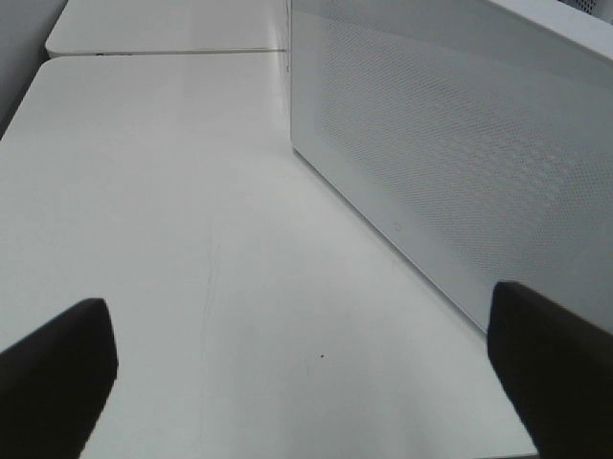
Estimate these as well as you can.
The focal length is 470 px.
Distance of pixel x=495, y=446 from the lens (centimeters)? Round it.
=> 31 cm.
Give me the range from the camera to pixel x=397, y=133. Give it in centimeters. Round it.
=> 36 cm.
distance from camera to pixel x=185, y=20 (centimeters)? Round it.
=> 73 cm.
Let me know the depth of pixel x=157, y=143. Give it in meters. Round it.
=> 0.53 m.
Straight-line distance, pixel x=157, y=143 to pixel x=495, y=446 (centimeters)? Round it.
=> 42 cm.
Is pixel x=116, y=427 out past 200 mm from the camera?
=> Yes.
